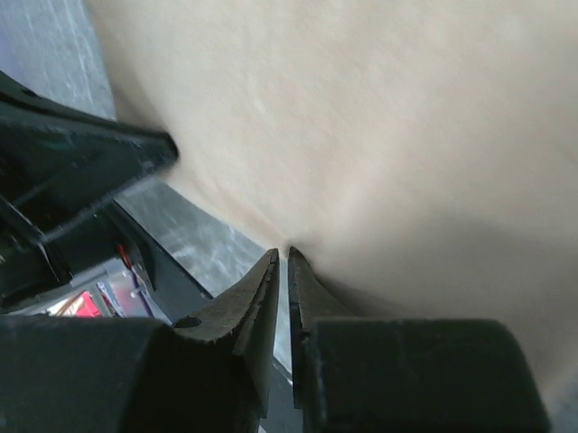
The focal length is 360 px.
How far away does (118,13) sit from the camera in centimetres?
17.6

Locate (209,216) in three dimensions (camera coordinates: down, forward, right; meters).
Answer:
(0.001, 0.212, -0.051)

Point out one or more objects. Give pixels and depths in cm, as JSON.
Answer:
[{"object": "tan cloth", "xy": [379, 126], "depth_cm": 9.0}]

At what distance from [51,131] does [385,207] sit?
0.166 m

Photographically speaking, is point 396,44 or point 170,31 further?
point 170,31

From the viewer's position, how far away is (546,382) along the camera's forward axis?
0.286 ft

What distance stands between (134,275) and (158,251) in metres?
0.186

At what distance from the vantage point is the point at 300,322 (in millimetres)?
76

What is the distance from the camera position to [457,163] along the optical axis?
3.10 inches

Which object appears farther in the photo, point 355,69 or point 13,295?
point 13,295

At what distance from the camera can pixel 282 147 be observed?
4.89 inches

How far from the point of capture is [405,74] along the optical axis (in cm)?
8.0

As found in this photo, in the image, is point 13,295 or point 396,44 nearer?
point 396,44

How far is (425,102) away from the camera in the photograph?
0.258 feet

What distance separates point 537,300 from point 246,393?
6.6 centimetres

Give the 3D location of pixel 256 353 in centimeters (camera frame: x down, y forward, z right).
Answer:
(3.0, 7.8, -0.9)

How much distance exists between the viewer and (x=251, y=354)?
2.79 inches

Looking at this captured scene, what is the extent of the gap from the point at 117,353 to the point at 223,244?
0.184 m
